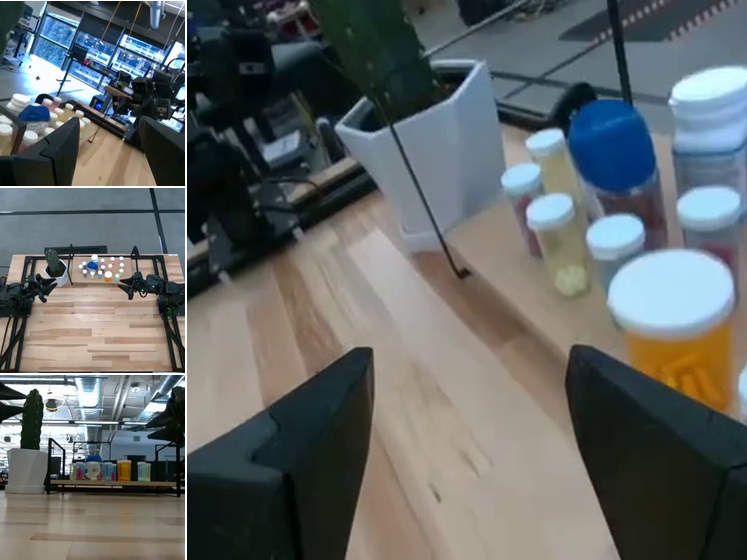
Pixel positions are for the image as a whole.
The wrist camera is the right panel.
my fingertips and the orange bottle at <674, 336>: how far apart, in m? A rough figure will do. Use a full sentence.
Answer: From the fingertips, the distance to the orange bottle at <674, 336> comes to 0.11 m.
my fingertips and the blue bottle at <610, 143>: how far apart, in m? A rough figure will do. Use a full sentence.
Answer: From the fingertips, the distance to the blue bottle at <610, 143> comes to 0.20 m.
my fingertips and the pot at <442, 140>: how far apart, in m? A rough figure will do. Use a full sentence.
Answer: From the fingertips, the distance to the pot at <442, 140> comes to 0.34 m.
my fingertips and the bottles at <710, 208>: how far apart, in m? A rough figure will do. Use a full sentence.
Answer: From the fingertips, the distance to the bottles at <710, 208> comes to 0.18 m.
